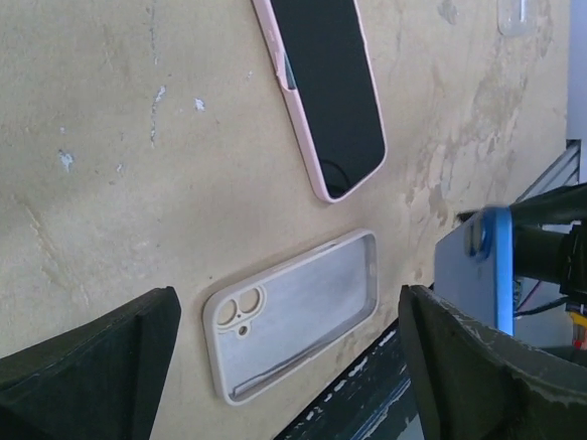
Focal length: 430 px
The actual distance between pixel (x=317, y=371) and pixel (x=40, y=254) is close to 0.21 m.
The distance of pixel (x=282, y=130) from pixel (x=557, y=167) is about 0.57 m.
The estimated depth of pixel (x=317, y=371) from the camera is 0.33 m.
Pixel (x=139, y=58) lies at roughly 0.20 m from the camera.
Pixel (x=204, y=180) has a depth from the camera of 0.24 m.
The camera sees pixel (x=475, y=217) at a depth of 0.19 m.
